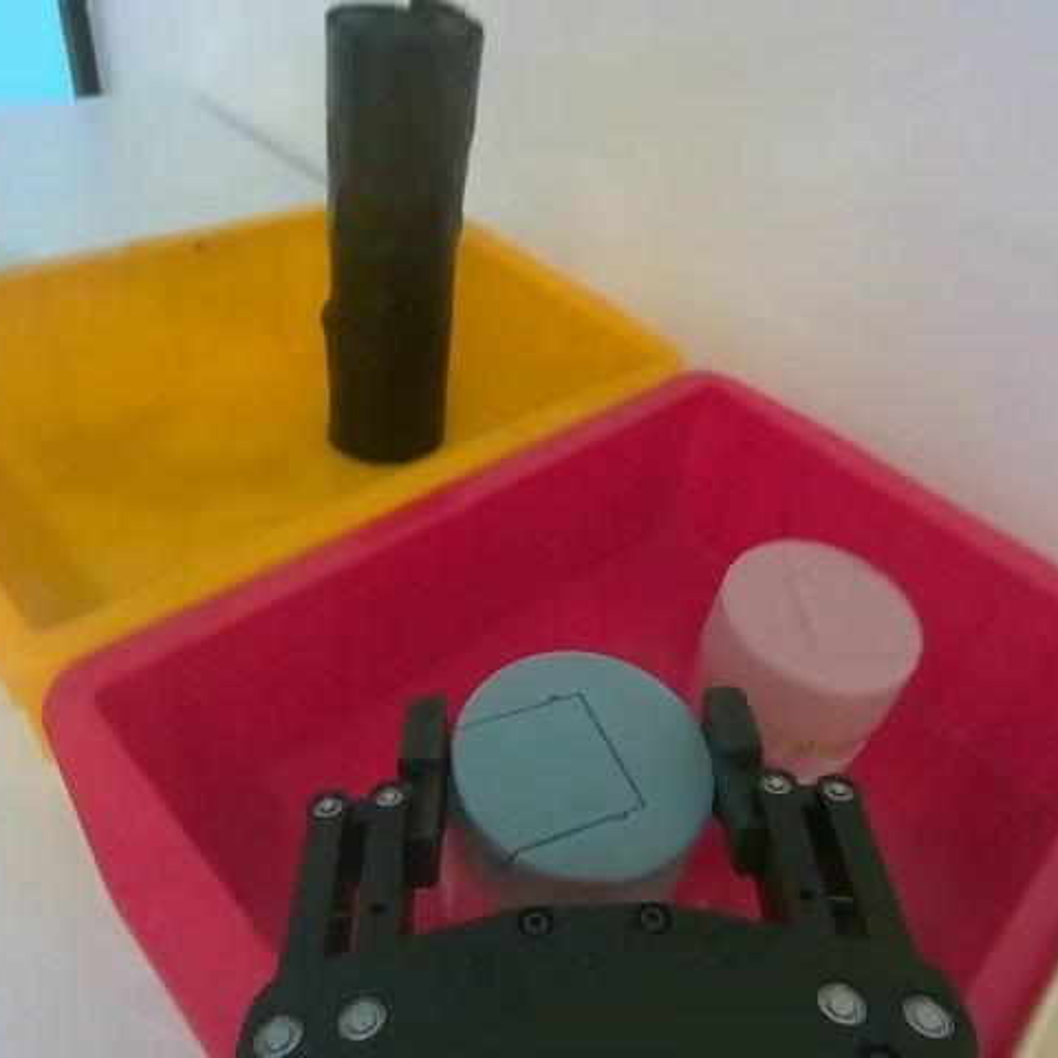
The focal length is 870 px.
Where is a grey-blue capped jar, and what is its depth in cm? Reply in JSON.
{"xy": [567, 774], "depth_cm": 15.6}
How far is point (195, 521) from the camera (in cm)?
30.9
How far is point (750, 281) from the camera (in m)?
0.343
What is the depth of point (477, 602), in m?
0.273
